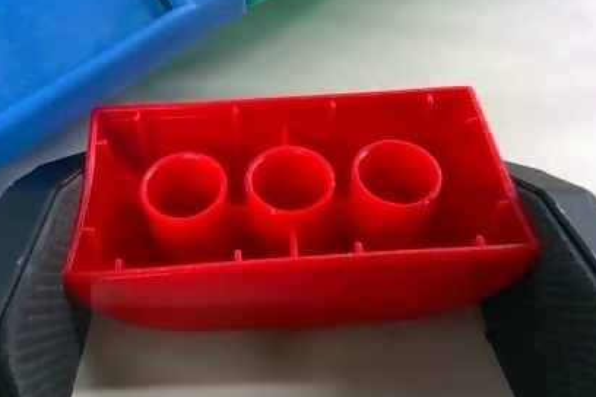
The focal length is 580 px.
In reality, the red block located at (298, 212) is 3.4 centimetres wide.
